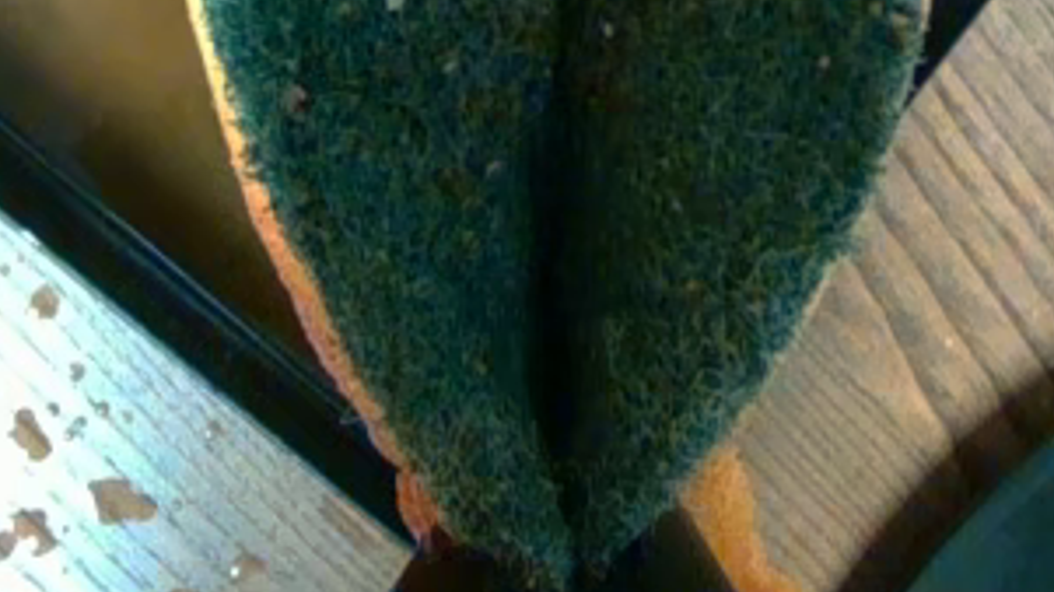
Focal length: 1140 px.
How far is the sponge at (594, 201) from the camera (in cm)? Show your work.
True size ≈ 4.1 cm
Edges: (294, 290), (899, 112)
Size in the image = sqrt((899 - 294)^2 + (290 - 112)^2) = 631 px
Distance = focal length * true size / size in the image = 1140 * 4.1 / 631 = 7.4 cm
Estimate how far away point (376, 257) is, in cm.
7.4
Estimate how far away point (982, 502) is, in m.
0.275
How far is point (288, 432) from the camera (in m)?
0.200
